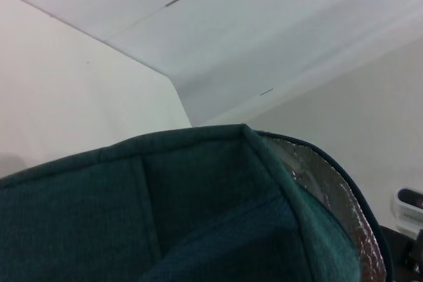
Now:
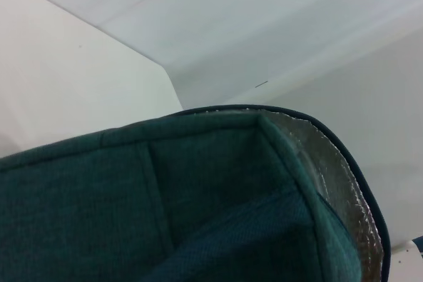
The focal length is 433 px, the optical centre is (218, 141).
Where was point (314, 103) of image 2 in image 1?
[319, 110]
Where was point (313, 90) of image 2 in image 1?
[318, 97]
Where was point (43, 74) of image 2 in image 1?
[52, 91]
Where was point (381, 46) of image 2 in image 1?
[386, 53]
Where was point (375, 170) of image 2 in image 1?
[381, 176]
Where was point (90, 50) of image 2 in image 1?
[97, 65]
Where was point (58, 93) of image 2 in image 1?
[66, 109]
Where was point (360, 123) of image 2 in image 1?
[366, 129]
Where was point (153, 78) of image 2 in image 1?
[158, 89]
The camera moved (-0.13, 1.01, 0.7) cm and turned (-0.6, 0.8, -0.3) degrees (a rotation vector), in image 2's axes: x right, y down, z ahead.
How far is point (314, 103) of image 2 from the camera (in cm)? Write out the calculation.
Match in image 1: (319, 110)
Lens distortion: small
Without the rotation = (319, 110) rotated by (0.6, -0.8, 0.3) degrees = (313, 106)
Parallax in y = 106 - 103 = 3 px, too small to triangulate
Depth ≈ 141.8 cm
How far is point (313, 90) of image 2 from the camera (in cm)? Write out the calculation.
Match in image 1: (318, 97)
Lens distortion: small
Without the rotation = (318, 97) rotated by (0.6, -0.8, 0.3) degrees = (312, 93)
Parallax in y = 93 - 90 = 3 px, too small to triangulate
Depth ≈ 141.2 cm
